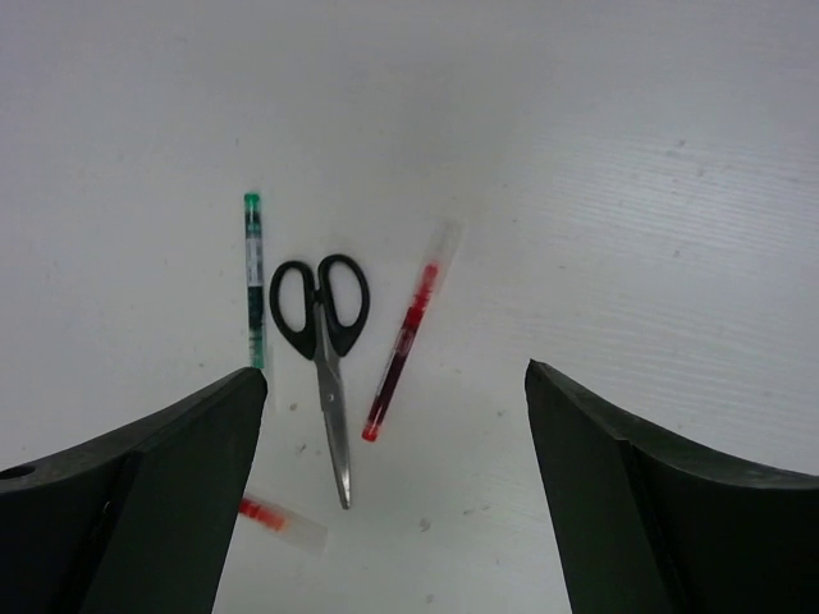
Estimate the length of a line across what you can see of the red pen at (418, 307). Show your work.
Physical span: about 14.2 cm
Edge pixels: (366, 439), (453, 221)
Apparent span = sqrt((453 - 366)^2 + (439 - 221)^2) = 235 px
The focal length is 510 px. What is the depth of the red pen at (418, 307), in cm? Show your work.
Distance from the camera = focal length * physical span / apparent span = 510 * 14.2 / 235 = 30.8 cm
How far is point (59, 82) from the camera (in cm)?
35.3
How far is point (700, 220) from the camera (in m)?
0.268
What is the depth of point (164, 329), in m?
0.340
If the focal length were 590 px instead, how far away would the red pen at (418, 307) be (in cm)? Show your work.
Distance from the camera = focal length * physical span / apparent span = 590 * 14.2 / 235 = 35.7 cm
